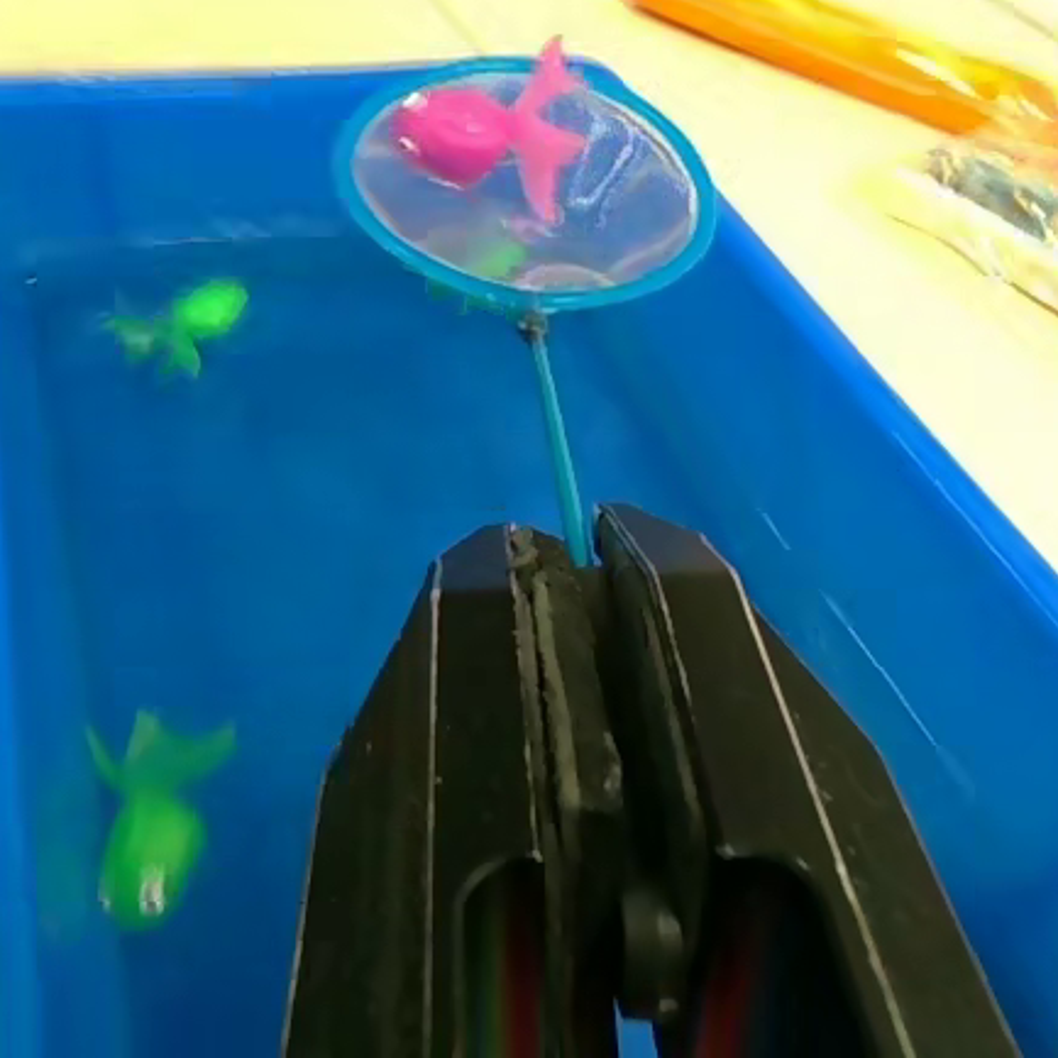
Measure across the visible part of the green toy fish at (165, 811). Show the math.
Actual span ~ 3.5 cm
Edge pixels: (159, 725), (173, 908)
Span in pixels = sqrt((173 - 159)**2 + (908 - 725)**2) = 184 px
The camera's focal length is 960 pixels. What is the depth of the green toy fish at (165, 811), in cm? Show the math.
Depth = focal length * actual span / span in pixels = 960 * 3.5 / 184 = 18.3 cm
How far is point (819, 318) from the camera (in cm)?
22.4
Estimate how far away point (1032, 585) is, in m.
0.181
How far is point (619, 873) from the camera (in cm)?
6.0
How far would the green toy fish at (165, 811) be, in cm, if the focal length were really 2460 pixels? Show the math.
Depth = focal length * actual span / span in pixels = 2460 * 3.5 / 184 = 46.8 cm
